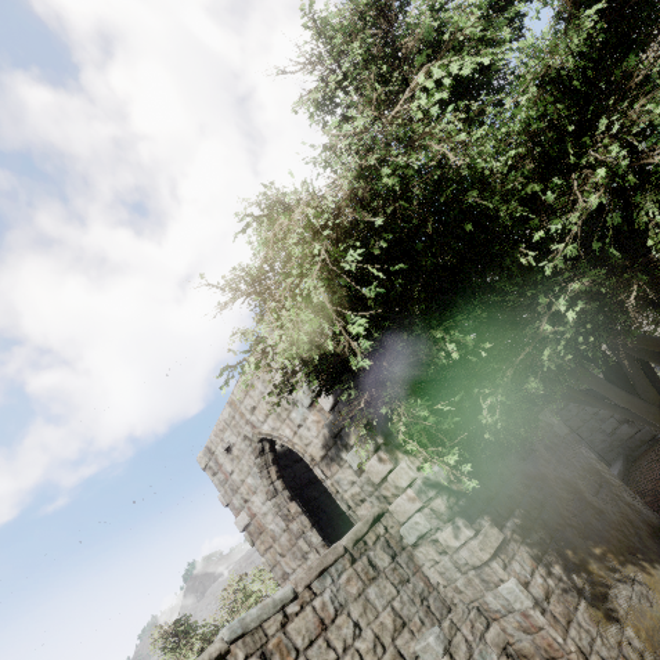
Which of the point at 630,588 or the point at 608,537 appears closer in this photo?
the point at 630,588

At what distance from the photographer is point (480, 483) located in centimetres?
845

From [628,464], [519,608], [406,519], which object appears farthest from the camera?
[628,464]

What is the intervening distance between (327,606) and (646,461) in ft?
40.8

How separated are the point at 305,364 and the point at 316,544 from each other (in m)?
4.78

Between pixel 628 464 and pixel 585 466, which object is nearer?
pixel 585 466

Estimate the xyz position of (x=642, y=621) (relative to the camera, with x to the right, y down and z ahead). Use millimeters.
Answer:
(5658, 5287, 7611)

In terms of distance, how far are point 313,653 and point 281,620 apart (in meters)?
0.63

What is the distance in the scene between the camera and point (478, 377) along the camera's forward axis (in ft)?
21.6

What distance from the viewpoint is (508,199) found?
516 cm

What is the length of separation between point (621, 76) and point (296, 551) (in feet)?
34.9

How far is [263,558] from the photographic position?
11469mm

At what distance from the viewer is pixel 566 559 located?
312 inches

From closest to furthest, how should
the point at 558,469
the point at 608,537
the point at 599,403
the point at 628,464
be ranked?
1. the point at 599,403
2. the point at 608,537
3. the point at 558,469
4. the point at 628,464

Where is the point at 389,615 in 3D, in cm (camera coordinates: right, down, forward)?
(98, 467, 703)

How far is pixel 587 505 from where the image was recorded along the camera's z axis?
947 centimetres

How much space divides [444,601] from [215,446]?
7038 mm

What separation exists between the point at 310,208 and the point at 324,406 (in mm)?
5427

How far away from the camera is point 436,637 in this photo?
667cm

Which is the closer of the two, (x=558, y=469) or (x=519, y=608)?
(x=519, y=608)

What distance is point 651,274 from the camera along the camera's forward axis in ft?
17.1

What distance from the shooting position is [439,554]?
7.79 meters

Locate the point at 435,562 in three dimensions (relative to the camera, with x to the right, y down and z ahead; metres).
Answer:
(1.94, 4.27, 7.89)
